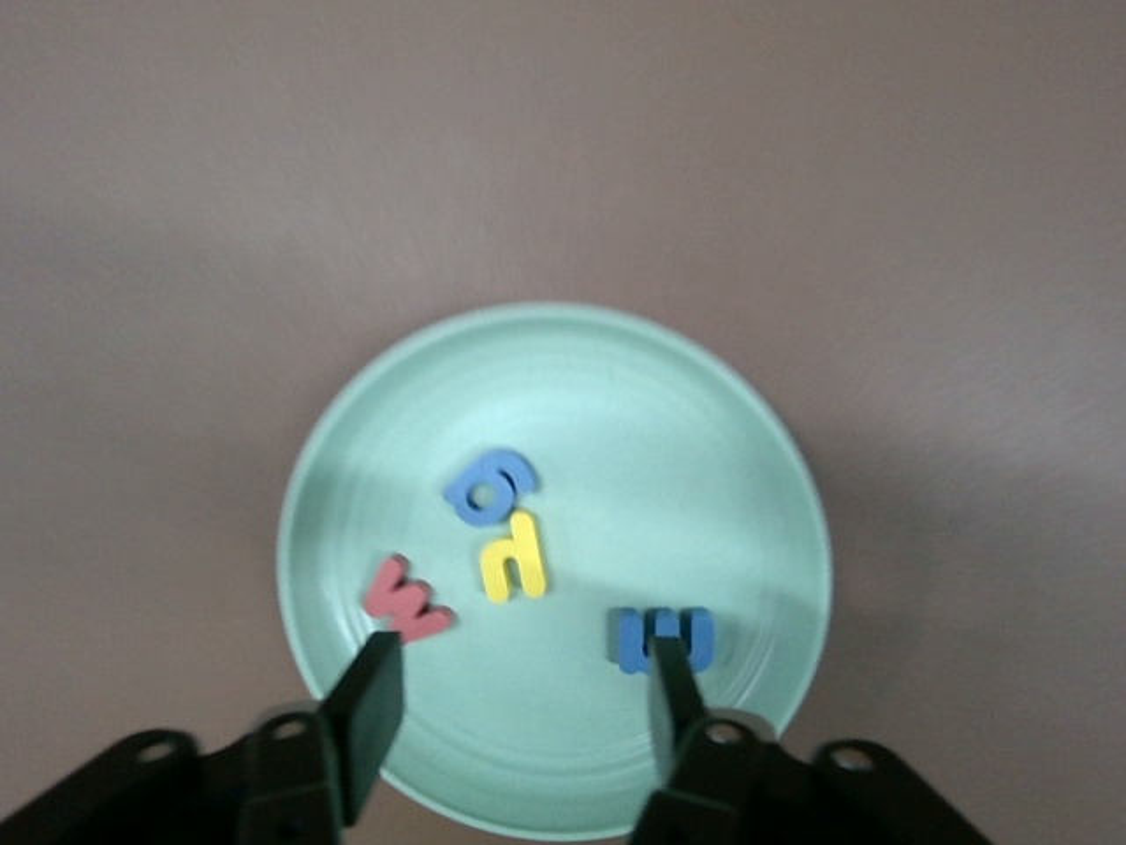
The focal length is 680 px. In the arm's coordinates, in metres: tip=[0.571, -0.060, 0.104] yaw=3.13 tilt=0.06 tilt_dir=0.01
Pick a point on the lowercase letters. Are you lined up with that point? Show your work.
Lowercase letters: pixel (511, 562)
Where the gripper would land: (559, 564)
Error right in the picture ≈ -0.018 m
Error up in the picture ≈ 0.001 m
Picture right, in the arm's axes = (cos(yaw), sin(yaw)) = (cos(3.13), sin(3.13)) = (-1.000, 0.012)
Picture up, in the arm's axes = (-sin(yaw), cos(yaw)) = (-0.012, -1.000)
Move = error right × picture right + error up × picture up = -0.018 × (-1.000, 0.012) + 0.001 × (-0.012, -1.000) = (0.018, -0.001) m
Goal = tip + move = (0.571, -0.060) + (0.018, -0.001) = (0.589, -0.061) m
Distance to move = √(0.018² + (-0.001)²) = 0.018 m
Lined up (within 0.02 m)? 0.018 < 0.02, so yes
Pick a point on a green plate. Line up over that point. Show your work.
Green plate: pixel (738, 440)
Where the gripper would land: (559, 564)
Error right in the picture ≈ 0.067 m
Error up in the picture ≈ 0.049 m
Picture right, in the arm's axes = (cos(yaw), sin(yaw)) = (cos(3.13), sin(3.13)) = (-1.000, 0.012)
Picture up, in the arm's axes = (-sin(yaw), cos(yaw)) = (-0.012, -1.000)
Move = error right × picture right + error up × picture up = 0.067 × (-1.000, 0.012) + 0.049 × (-0.012, -1.000) = (-0.068, -0.048) m
Goal = tip + move = (0.571, -0.060) + (-0.068, -0.048) = (0.503, -0.108) m
Distance to move = √((-0.068)² + (-0.048)²) = 0.083 m
Already lined up (within 0.02 m)? 0.083 ≥ 0.02, so no
